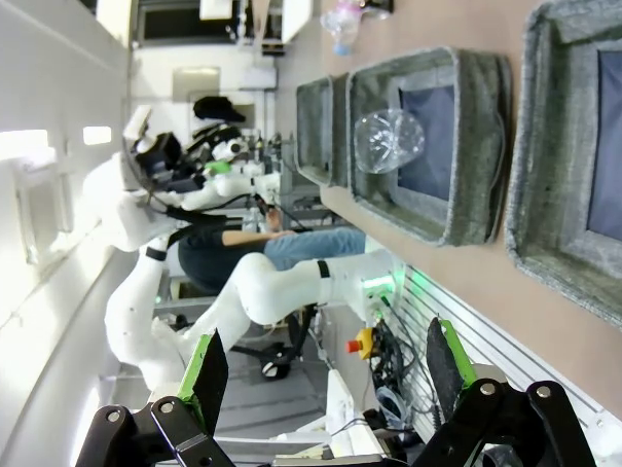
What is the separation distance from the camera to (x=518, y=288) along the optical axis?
1.207 ft

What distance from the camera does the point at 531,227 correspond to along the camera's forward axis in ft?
0.94

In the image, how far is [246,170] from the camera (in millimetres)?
2533

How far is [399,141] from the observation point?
0.53 meters

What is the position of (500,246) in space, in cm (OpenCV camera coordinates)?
(21.9, 1.5, 39.7)

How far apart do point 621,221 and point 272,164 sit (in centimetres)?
242.3

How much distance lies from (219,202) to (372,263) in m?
1.47

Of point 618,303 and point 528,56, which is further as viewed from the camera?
point 528,56

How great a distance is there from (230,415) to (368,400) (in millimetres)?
1577

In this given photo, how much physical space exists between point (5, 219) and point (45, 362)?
1071 millimetres

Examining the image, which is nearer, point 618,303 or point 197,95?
point 618,303

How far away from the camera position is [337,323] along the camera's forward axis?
382.2 centimetres

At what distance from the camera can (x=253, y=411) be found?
360.9 cm

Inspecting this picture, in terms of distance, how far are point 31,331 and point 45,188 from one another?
1180 millimetres

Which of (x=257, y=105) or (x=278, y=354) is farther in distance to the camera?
(x=257, y=105)

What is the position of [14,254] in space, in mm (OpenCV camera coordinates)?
(-2010, 138, 1976)

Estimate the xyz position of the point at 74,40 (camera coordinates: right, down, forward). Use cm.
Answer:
(-245.1, -200.4, 296.4)

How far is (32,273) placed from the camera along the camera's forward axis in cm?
219.9

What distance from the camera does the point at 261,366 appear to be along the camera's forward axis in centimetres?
402.6

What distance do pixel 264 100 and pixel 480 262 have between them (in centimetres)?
571.6

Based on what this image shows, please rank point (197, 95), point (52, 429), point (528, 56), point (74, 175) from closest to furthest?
point (528, 56), point (52, 429), point (74, 175), point (197, 95)

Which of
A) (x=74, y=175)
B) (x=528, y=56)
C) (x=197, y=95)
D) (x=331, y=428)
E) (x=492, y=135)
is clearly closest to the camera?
(x=528, y=56)

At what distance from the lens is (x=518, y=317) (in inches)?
14.50
